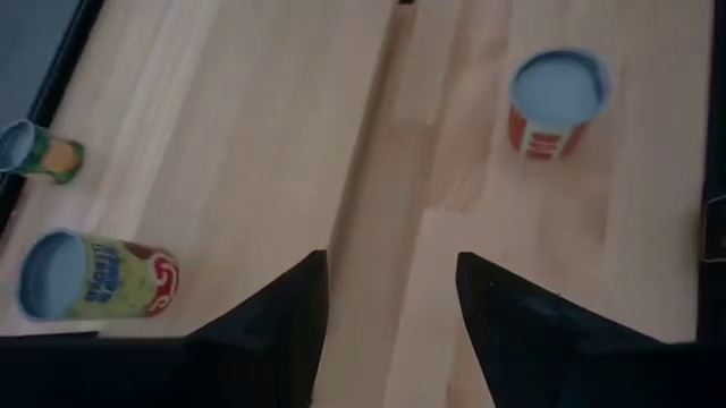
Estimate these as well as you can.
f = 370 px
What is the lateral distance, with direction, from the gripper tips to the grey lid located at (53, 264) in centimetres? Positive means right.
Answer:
-23.3
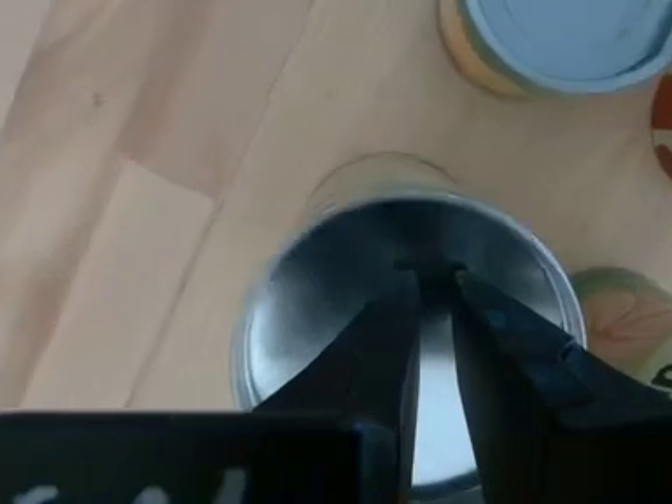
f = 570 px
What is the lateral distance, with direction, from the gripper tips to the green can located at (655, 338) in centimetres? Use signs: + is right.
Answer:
6.0
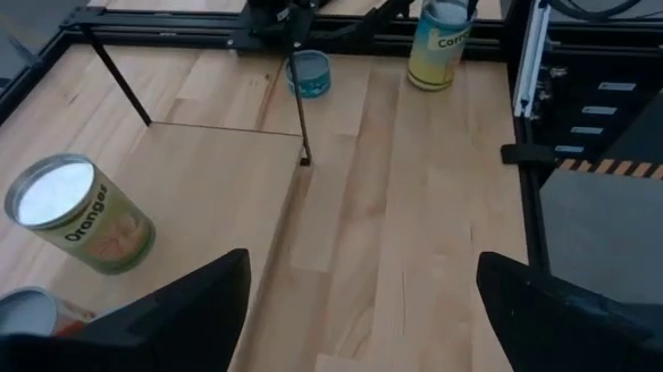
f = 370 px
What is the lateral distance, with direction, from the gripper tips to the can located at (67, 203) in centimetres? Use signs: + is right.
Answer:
-21.5
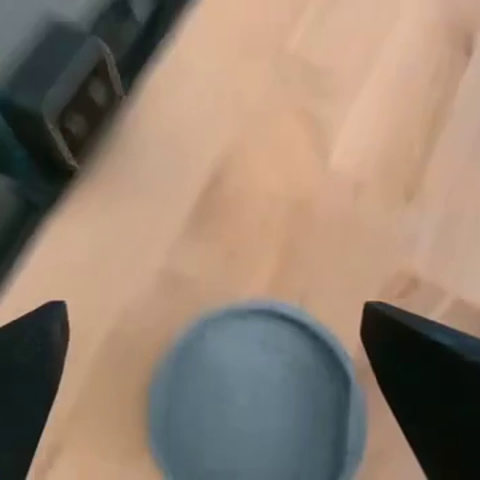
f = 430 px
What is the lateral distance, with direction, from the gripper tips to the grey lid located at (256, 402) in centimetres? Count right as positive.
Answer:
1.1
